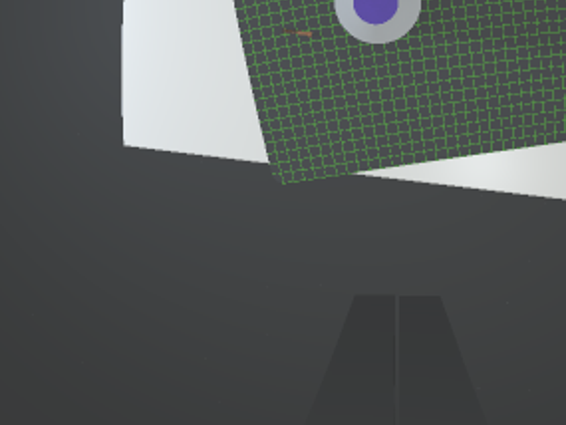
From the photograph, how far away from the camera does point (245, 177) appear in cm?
138.6

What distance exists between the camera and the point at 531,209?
4.099ft

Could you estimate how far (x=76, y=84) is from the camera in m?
1.374

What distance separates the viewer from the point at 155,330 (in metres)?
1.733

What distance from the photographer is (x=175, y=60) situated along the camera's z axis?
21.94 inches

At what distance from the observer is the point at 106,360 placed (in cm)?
188.1

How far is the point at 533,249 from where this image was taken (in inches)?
51.25

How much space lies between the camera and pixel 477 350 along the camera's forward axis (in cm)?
150.3

